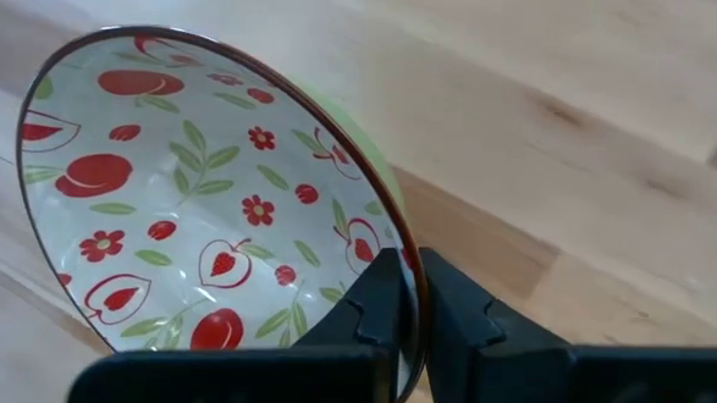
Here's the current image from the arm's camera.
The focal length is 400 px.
the red-flowered bowl @ (208,196) depth (from camera) (m) ... 0.139
farthest of the spot at pixel (433,138) and the spot at pixel (210,86) ... spot at pixel (433,138)
lens-to-spot at pixel (539,144) distance (m) ... 0.126
point-to-point distance the spot at pixel (367,106)–the red-flowered bowl @ (208,196) (m) ... 0.064
